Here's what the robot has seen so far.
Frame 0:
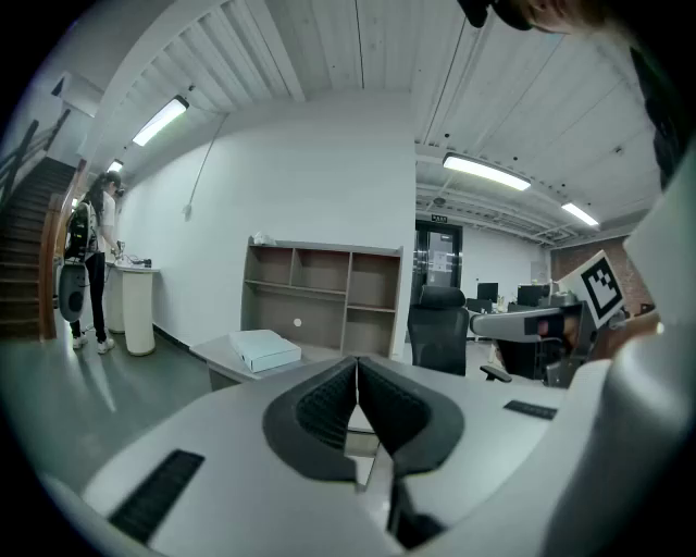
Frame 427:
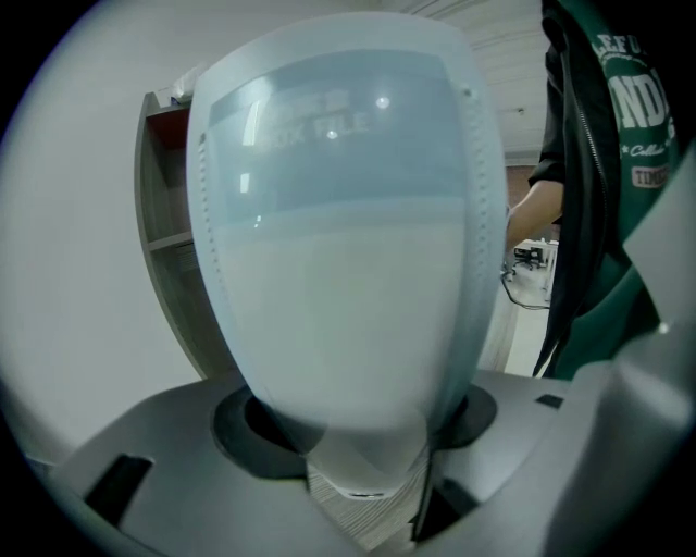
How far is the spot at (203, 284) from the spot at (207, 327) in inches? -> 3.8
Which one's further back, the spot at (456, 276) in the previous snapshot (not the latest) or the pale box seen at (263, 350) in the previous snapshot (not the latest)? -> spot at (456, 276) in the previous snapshot (not the latest)
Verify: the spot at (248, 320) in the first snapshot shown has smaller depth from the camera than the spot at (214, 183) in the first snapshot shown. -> Yes.
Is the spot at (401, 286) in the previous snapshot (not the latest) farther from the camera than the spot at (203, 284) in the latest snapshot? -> Yes.
